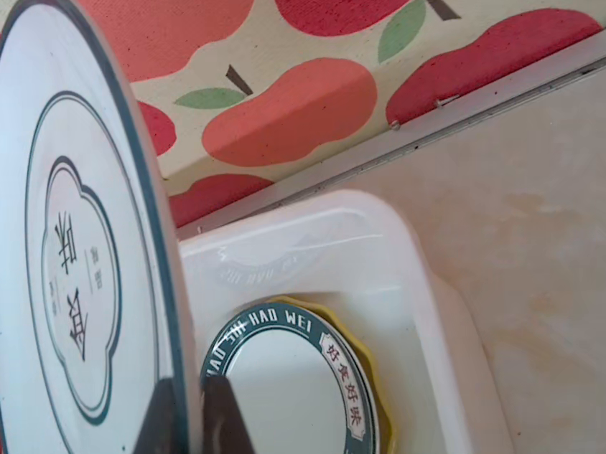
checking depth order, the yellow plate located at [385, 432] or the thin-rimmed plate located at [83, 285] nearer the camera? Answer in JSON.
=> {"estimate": "thin-rimmed plate"}
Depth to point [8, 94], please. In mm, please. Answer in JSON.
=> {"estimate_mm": 162}
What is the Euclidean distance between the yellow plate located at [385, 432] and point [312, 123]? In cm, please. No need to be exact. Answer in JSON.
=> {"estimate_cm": 27}
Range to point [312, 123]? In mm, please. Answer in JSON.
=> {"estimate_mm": 527}
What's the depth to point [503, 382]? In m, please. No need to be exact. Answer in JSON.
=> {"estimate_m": 0.43}
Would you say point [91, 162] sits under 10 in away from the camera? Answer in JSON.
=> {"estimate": true}
